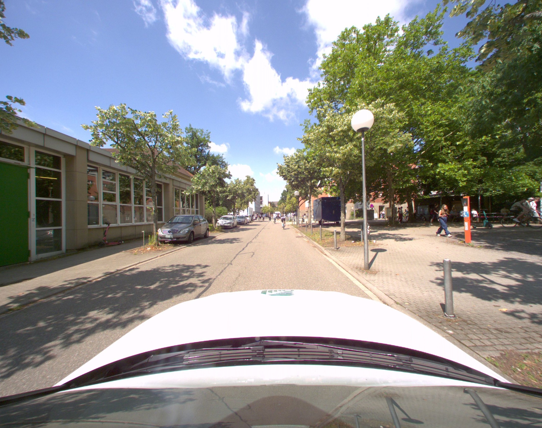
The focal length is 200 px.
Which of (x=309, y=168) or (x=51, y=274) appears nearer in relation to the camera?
(x=51, y=274)

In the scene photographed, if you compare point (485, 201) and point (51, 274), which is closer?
point (51, 274)

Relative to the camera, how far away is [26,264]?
7.05 m

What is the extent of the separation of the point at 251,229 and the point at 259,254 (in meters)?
14.2

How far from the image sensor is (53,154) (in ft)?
27.3

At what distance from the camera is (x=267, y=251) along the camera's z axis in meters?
8.46

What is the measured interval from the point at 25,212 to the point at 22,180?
111 centimetres

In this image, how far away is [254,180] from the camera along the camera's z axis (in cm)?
4282

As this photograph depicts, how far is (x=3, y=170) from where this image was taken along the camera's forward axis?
678 cm

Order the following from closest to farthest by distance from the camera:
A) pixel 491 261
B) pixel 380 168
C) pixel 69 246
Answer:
pixel 491 261 → pixel 69 246 → pixel 380 168

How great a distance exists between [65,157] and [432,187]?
3286 cm

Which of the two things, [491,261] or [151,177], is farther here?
[151,177]

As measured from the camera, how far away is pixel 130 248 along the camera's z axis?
9.59 m

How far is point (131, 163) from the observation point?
920cm

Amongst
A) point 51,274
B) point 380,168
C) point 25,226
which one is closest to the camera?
point 51,274

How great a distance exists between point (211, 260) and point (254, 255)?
156 cm

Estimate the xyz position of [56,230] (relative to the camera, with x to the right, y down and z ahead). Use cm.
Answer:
(-914, 72, 849)

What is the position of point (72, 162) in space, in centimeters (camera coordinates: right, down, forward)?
(-871, -213, 874)

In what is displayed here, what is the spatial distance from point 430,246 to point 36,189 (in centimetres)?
1488

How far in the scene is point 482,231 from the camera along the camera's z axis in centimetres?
1123

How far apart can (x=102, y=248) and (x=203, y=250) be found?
16.5 feet

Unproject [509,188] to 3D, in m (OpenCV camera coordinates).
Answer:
(16.69, -1.69, 14.45)

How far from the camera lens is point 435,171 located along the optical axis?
47.0 ft
